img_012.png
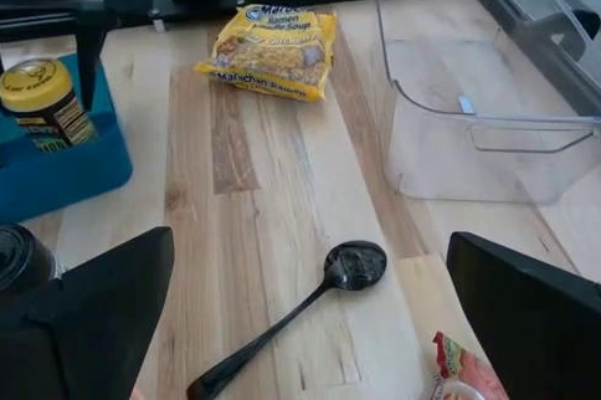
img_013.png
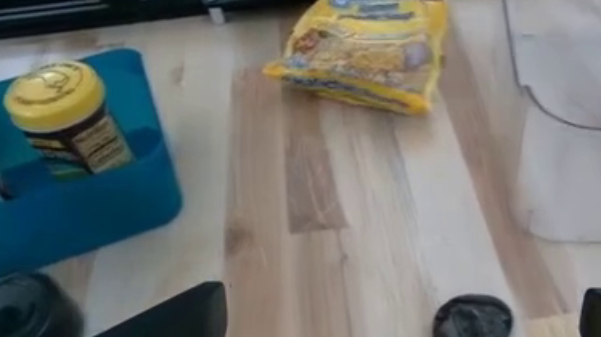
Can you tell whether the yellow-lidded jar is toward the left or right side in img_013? left
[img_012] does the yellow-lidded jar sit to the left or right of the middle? left
